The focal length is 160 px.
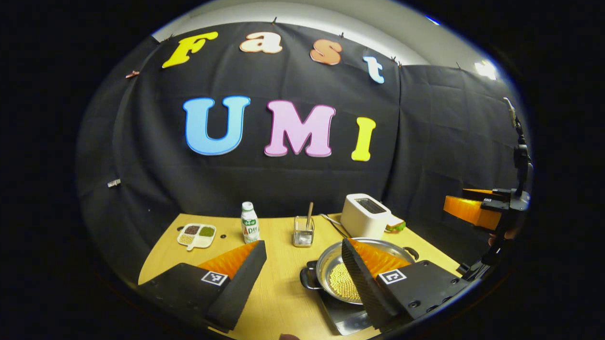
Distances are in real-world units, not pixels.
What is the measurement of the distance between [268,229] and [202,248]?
0.315 m

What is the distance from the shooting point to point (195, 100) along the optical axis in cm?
54.1

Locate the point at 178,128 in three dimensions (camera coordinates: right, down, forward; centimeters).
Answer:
(-60.3, -23.5, 54.0)

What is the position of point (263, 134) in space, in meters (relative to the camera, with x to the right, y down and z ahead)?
(-0.184, -0.192, 0.696)

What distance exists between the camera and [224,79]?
561 millimetres

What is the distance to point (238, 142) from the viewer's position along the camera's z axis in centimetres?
66.6

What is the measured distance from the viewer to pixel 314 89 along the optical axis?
0.712m

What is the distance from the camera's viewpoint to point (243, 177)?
0.714 m

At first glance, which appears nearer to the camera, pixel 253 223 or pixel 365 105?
pixel 253 223

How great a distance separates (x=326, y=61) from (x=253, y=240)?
43.48 inches

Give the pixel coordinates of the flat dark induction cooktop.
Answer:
(346,315)

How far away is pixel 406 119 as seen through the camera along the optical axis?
86.8 cm

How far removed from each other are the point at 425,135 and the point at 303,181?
88.1cm

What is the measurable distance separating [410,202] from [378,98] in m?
0.828

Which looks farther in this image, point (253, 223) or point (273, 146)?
point (273, 146)

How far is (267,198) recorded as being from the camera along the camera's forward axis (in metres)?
0.772

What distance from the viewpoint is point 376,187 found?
0.969 metres

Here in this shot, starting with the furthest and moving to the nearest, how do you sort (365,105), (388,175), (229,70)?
1. (388,175)
2. (365,105)
3. (229,70)
